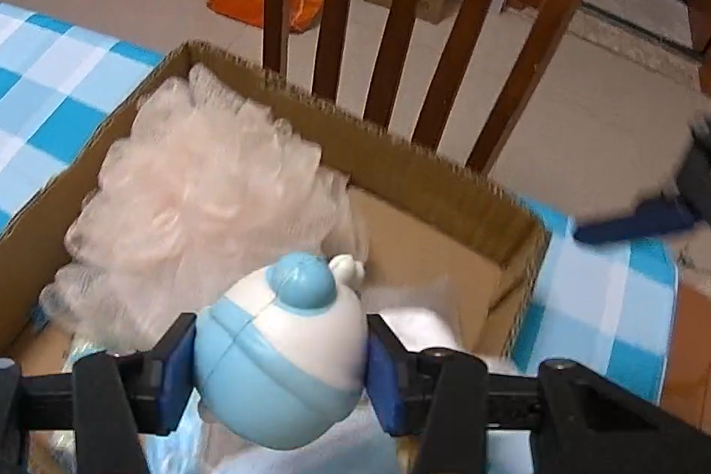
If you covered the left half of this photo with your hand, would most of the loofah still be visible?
No
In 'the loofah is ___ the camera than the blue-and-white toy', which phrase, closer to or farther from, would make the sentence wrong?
Closer to
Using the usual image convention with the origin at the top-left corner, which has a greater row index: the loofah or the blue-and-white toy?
The blue-and-white toy
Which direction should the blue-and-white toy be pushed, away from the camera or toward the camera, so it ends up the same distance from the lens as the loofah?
Away from the camera
